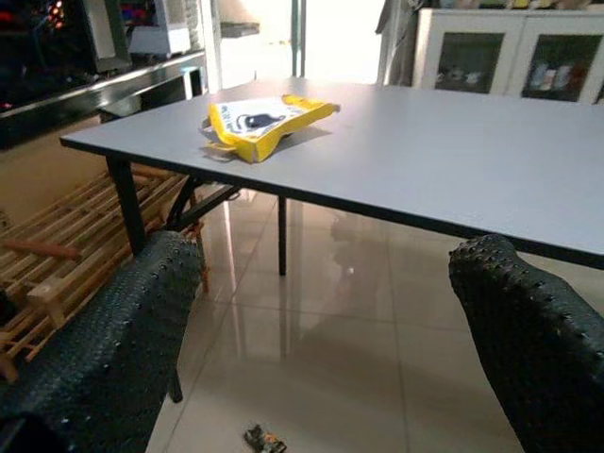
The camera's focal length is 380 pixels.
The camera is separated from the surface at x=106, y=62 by 107.8 centimetres.
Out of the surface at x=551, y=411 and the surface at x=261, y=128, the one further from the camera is the surface at x=261, y=128.
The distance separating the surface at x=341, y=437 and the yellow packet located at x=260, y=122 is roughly 70.9 centimetres.
